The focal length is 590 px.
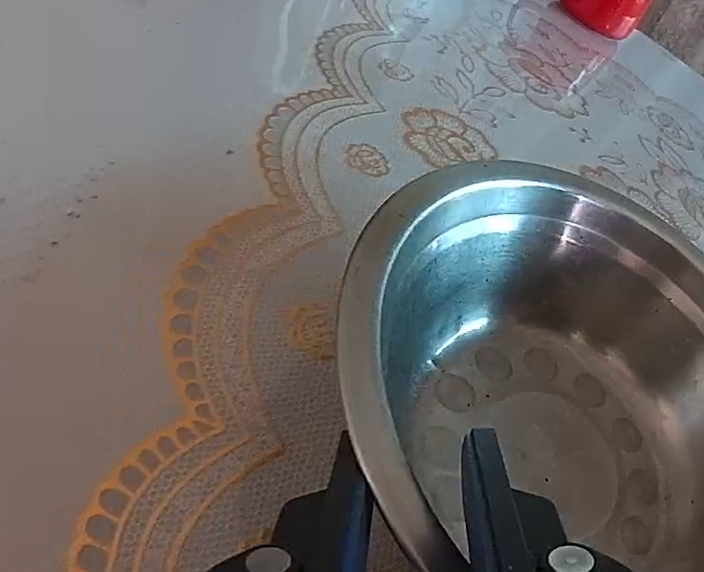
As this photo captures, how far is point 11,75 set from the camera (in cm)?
20.2

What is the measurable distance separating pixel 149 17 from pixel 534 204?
0.677 ft

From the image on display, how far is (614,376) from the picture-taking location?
0.187m

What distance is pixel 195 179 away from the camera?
0.674ft

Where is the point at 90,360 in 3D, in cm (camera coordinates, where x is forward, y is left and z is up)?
(15.1, 7.3, -2.0)

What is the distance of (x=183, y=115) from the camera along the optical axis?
0.224 m

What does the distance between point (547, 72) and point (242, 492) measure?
374 millimetres

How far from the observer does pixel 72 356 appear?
0.149m

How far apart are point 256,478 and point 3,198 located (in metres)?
0.122

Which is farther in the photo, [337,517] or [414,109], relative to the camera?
[414,109]

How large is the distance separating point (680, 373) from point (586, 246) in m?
0.056

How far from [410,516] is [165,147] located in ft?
0.542

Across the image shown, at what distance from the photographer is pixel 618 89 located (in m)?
0.444

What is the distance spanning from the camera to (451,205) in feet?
0.536

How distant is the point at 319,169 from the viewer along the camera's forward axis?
0.233 meters

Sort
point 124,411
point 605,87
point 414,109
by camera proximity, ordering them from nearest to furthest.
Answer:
point 124,411, point 414,109, point 605,87

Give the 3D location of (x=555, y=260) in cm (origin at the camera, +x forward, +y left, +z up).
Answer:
(19.1, -6.8, 0.9)

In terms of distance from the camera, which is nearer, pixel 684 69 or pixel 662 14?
pixel 684 69

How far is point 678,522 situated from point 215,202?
7.45 inches

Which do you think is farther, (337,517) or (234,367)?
(234,367)

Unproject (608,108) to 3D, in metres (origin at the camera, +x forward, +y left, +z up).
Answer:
(0.406, -0.194, 0.138)

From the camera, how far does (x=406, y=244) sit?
0.146 metres

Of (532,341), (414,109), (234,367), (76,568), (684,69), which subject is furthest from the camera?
(684,69)
